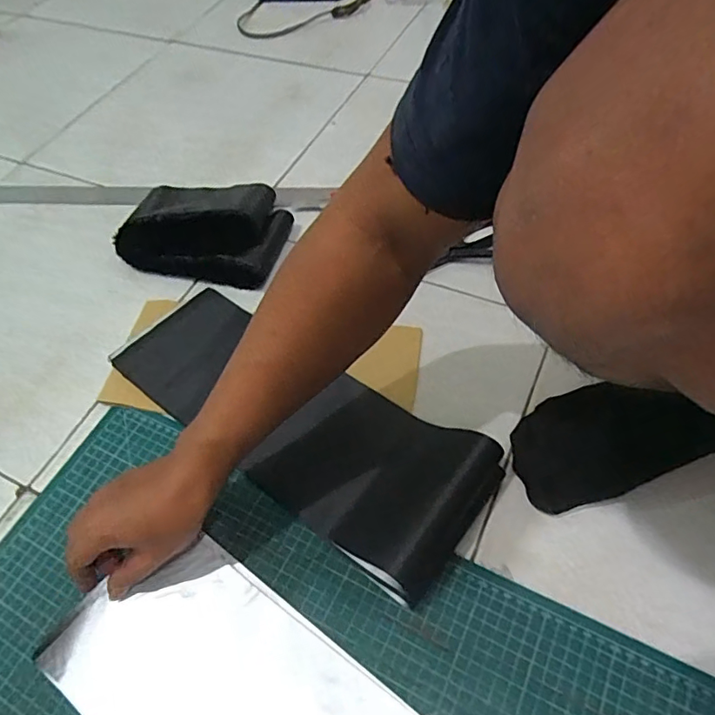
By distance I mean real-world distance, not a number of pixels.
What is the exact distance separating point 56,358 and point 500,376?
476 mm

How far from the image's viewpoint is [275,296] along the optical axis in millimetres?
355

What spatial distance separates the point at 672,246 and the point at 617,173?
25mm

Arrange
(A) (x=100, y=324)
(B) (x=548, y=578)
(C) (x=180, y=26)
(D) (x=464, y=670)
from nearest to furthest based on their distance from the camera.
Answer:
(D) (x=464, y=670)
(B) (x=548, y=578)
(A) (x=100, y=324)
(C) (x=180, y=26)

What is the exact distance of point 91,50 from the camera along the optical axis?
0.943m

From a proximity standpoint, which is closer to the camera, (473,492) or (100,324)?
(473,492)

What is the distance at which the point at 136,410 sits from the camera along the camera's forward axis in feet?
1.638

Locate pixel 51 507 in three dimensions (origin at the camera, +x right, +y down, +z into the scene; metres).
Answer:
(-0.281, 0.138, 0.438)

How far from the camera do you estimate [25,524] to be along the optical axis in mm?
429

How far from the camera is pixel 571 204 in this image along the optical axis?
16.6 centimetres

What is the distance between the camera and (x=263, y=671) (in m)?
0.405

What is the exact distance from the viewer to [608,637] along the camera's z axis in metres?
0.384

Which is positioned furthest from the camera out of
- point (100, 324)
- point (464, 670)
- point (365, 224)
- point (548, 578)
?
point (100, 324)

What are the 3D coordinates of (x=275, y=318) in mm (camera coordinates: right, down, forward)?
(-57, -25, 349)

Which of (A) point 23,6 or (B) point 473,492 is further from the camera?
(A) point 23,6

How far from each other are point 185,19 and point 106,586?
1038 millimetres

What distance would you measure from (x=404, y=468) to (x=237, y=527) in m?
0.154

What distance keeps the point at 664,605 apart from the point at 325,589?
260 millimetres

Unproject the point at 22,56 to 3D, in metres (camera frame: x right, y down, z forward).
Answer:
(-0.599, -0.532, 0.910)

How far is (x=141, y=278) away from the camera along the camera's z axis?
0.608 m

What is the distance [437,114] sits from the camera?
259 millimetres

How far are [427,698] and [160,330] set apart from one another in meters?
0.429

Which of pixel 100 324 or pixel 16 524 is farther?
pixel 100 324
